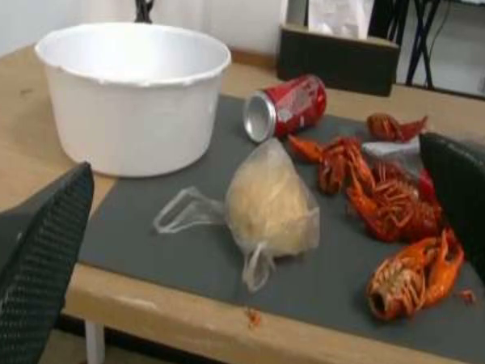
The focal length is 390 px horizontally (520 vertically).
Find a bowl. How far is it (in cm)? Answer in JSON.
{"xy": [133, 87], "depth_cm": 38.4}
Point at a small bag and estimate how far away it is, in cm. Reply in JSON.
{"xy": [268, 210], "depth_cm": 32.8}
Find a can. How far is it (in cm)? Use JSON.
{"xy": [293, 105], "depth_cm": 54.9}
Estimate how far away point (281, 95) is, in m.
0.564
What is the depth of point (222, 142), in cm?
53.4
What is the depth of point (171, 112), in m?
0.416
